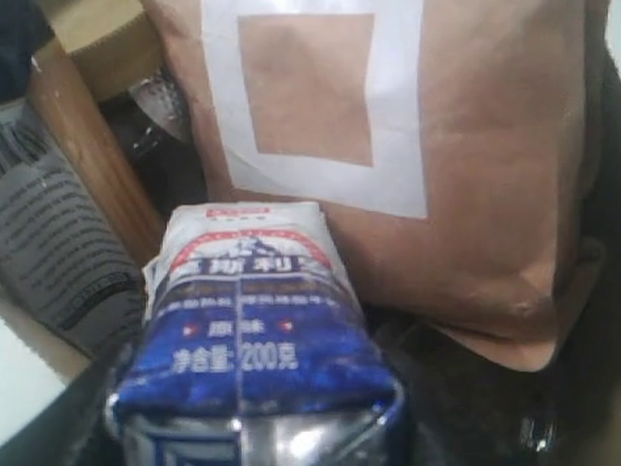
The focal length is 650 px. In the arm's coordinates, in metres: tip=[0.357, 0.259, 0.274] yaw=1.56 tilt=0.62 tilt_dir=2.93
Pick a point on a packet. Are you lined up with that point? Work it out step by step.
Packet: pixel (257, 411)
Spot straight below the gripper: (251, 397)
Offset right in the picture ~ -0.005 m
Offset up in the picture ~ -0.001 m
Picture right, in the arm's axes = (cos(yaw), sin(yaw)) = (cos(1.56), sin(1.56)) = (0.011, 1.000)
Picture up, in the arm's axes = (-sin(yaw), cos(yaw)) = (-1.000, 0.011)
Move = offset right * picture right + offset up * picture up = -0.005 * (0.011, 1.000) + (-0.001) * (-1.000, 0.011) = (0.001, -0.005) m
New position = tip + move = (0.357, 0.259) + (0.001, -0.005) = (0.358, 0.254) m
Length of the move = sqrt(0.001**2 + (-0.005)**2) = 0.005 m
Lined up (within 0.02 m)? 0.005 < 0.02, so yes
